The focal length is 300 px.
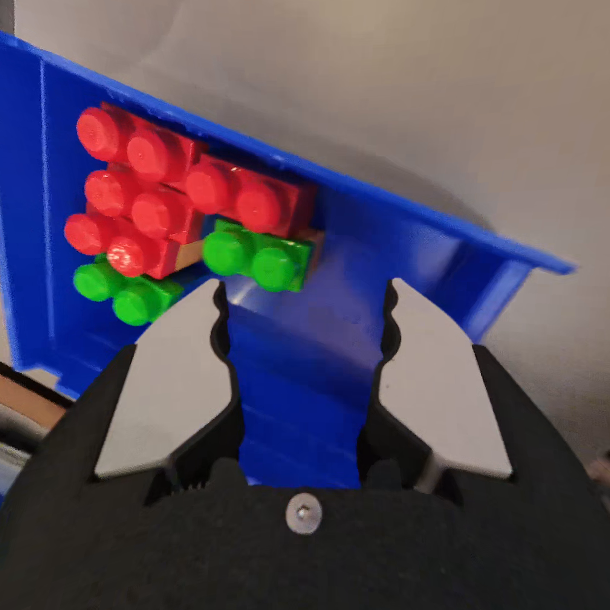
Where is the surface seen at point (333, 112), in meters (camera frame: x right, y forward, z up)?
(0.020, 0.205, 0.132)

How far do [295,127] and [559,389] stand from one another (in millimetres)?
287

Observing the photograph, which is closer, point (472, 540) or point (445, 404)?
point (472, 540)

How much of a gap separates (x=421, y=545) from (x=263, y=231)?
0.15 metres

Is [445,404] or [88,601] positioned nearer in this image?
[88,601]

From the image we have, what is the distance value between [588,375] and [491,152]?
0.18 metres

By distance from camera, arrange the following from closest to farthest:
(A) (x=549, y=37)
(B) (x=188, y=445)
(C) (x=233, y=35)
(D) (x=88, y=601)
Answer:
(D) (x=88, y=601), (B) (x=188, y=445), (A) (x=549, y=37), (C) (x=233, y=35)

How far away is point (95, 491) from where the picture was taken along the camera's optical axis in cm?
5.6

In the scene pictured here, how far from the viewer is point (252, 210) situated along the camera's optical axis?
16.3 centimetres

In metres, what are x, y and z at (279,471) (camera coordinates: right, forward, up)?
(-0.018, 0.225, -0.122)

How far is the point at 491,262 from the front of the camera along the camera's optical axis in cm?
18.3

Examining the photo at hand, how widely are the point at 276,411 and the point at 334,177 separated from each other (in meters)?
0.20

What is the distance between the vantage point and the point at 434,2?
17.2 centimetres

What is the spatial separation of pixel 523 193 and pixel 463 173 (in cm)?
4.0

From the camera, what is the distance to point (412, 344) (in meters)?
0.09

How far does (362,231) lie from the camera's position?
229 mm

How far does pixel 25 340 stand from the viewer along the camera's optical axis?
22.5cm

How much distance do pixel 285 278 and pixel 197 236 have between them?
8.5 centimetres

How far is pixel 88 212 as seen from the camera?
212 millimetres

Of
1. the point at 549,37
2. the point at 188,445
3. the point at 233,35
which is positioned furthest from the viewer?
the point at 233,35

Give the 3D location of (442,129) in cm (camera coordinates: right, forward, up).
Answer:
(9.0, 19.4, 11.4)

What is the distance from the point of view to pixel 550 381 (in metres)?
0.24

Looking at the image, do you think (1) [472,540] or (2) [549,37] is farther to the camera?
(2) [549,37]
